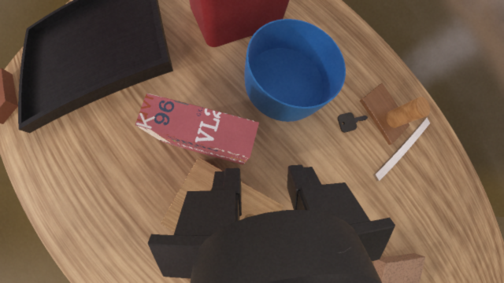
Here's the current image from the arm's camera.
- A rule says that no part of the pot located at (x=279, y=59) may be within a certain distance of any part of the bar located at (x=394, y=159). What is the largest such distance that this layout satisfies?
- 4 inches.
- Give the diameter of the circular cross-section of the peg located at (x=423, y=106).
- 1 inch.
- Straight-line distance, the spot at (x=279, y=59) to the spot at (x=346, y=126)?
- 5 inches.
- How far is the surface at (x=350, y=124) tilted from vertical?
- 90°.
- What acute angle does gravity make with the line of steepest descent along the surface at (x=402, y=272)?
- 90°.
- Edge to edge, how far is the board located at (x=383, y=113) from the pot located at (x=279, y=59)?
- 2 inches.
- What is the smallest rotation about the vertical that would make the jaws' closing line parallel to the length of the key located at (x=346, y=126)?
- 12°.
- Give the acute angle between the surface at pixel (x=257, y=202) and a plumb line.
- 90°.
